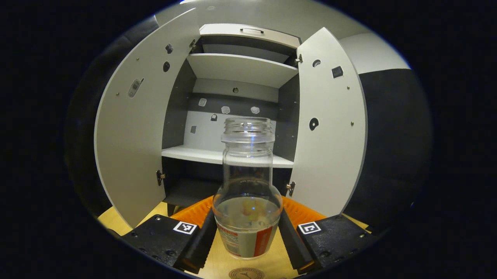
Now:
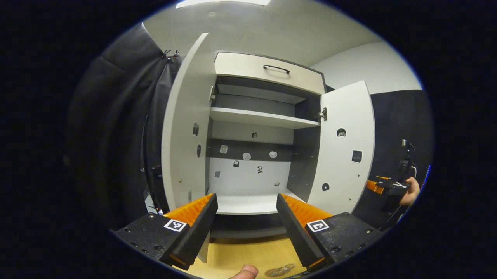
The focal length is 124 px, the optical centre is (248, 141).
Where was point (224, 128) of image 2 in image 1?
[206, 84]
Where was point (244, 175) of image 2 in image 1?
[222, 130]
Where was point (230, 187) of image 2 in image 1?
[206, 144]
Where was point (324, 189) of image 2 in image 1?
[312, 127]
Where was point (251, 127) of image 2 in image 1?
[233, 83]
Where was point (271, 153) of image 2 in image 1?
[252, 109]
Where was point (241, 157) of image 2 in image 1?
[220, 110]
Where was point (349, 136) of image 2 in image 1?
[325, 62]
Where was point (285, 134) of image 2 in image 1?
[270, 92]
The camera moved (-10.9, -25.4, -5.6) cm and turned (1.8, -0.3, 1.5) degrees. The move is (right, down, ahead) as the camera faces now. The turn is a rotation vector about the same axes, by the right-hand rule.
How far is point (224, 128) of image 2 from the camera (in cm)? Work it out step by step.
In image 1: (206, 84)
Lens distortion: too large to triangulate
Estimated depth ≈ 66.9 cm
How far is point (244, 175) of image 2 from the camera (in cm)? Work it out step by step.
In image 1: (222, 130)
Lens distortion: too large to triangulate
Estimated depth ≈ 68.0 cm
